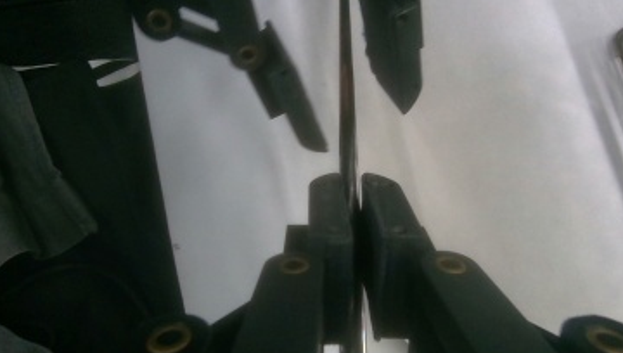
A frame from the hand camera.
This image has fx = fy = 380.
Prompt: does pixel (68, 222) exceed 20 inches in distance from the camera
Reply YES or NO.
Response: NO

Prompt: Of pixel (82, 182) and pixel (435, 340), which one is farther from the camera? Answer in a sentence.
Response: Of pixel (435, 340) and pixel (82, 182), the camera is farther from pixel (82, 182).

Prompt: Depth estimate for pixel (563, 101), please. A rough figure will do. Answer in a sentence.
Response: The camera sees pixel (563, 101) at a depth of 8 inches.

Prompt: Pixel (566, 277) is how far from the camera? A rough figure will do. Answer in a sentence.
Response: Measured from the camera, pixel (566, 277) is 7 inches away.

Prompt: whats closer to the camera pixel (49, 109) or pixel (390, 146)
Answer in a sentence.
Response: Between pixel (49, 109) and pixel (390, 146), the one more in the foreground is pixel (390, 146).

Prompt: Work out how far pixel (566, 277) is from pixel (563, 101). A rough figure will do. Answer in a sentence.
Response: The vector from pixel (566, 277) to pixel (563, 101) has a length of 4 inches.

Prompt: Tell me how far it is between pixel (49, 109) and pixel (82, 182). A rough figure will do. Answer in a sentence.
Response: The vector from pixel (49, 109) to pixel (82, 182) has a length of 2 inches.

